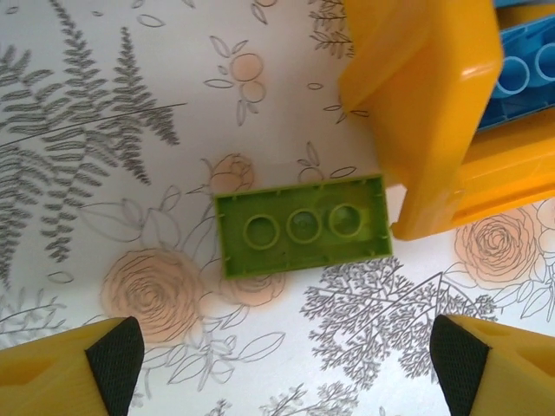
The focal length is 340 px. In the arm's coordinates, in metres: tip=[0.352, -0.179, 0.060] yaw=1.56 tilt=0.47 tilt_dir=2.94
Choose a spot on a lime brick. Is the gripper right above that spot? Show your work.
Lime brick: at (301, 224)
Going straight down, the gripper lands at: (275, 293)
Gap right in the picture ≈ 0.009 m
Gap up in the picture ≈ 0.028 m
Picture right, in the arm's axes = (cos(yaw), sin(yaw)) = (cos(1.56), sin(1.56)) = (0.011, 1.000)
Picture up, in the arm's axes = (-sin(yaw), cos(yaw)) = (-1.000, 0.011)
Move = gap right × picture right + gap up × picture up = 0.009 × (0.011, 1.000) + 0.028 × (-1.000, 0.011) = (-0.028, 0.009) m
Target = tip + move = (0.352, -0.179) + (-0.028, 0.009) = (0.324, -0.170) m
Length of the move = √((-0.028)² + 0.009²) = 0.029 m
Lined up (within 0.02 m)? 0.029 ≥ 0.02, so no
